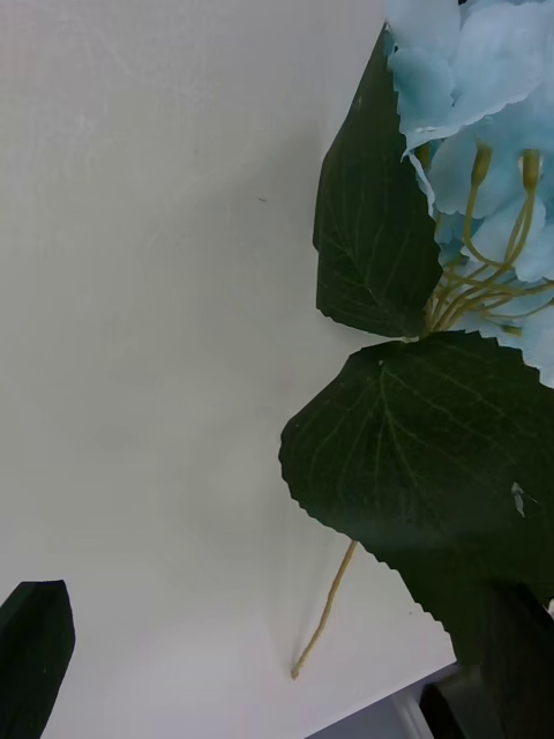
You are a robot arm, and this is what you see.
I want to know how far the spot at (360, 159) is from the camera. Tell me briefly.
The spot at (360, 159) sits 12.9 cm from the camera.
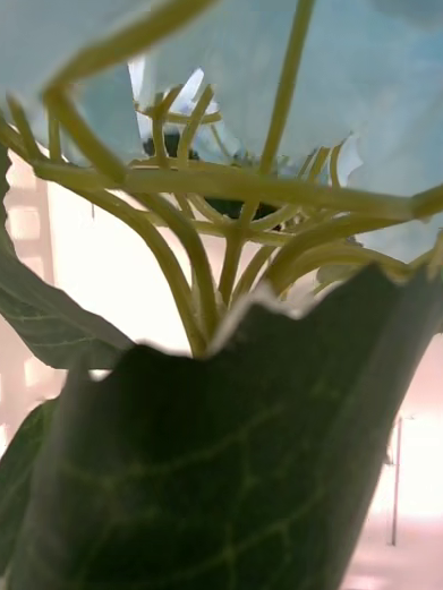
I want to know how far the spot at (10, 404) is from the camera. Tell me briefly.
The spot at (10, 404) sits 21.0 cm from the camera.
